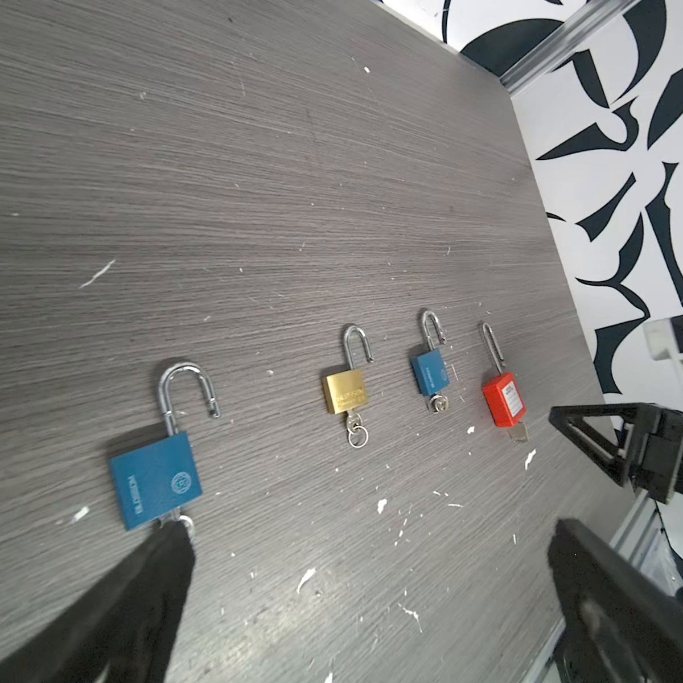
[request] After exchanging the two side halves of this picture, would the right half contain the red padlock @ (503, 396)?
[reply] no
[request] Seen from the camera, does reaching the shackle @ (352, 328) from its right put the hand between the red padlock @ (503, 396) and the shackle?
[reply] yes
